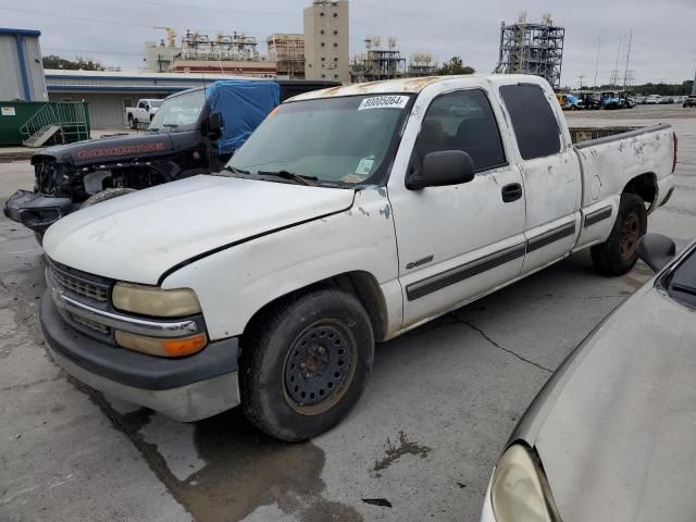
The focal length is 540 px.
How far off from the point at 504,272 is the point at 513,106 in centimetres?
123

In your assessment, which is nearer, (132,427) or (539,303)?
(132,427)

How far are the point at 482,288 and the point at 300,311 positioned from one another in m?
1.55

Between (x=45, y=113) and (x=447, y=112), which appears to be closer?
(x=447, y=112)

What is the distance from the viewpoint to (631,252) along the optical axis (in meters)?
5.25

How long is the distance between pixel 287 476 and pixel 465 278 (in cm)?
164

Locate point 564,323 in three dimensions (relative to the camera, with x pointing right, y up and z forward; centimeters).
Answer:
(171, -49, 427)

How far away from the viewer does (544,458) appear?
5.08ft

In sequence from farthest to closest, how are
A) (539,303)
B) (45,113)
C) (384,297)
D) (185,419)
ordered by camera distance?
(45,113) > (539,303) > (384,297) > (185,419)

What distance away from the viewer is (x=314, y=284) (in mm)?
2805

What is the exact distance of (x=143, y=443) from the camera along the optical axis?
9.61 ft

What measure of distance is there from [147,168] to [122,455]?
4.76 m

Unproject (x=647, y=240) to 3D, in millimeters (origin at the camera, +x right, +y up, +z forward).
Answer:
(1544, 104, 2797)

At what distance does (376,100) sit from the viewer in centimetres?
346

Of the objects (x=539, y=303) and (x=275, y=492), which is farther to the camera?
(x=539, y=303)

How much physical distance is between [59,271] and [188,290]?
0.99 meters

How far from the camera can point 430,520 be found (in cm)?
232

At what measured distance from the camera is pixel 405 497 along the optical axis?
2.46 metres

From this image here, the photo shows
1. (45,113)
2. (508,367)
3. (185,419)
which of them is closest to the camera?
(185,419)

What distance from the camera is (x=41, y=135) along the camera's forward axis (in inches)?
894

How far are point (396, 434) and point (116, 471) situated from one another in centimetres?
143

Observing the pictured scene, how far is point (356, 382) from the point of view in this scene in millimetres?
2992

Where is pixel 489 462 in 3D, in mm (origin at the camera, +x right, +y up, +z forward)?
(700, -995, 2678)
